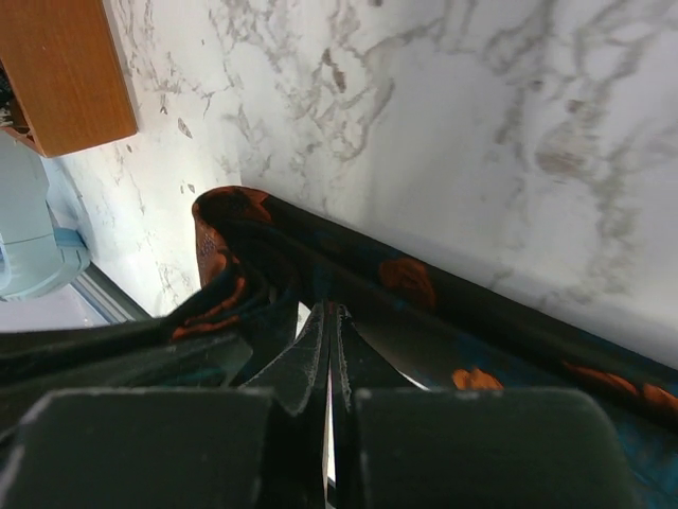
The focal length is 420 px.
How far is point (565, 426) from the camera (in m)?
0.032
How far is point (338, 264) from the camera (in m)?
0.150
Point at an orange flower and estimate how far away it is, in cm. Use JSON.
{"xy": [404, 276], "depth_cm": 13.5}
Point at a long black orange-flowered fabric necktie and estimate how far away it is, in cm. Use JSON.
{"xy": [271, 257], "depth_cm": 16.2}
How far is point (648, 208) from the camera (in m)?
0.087
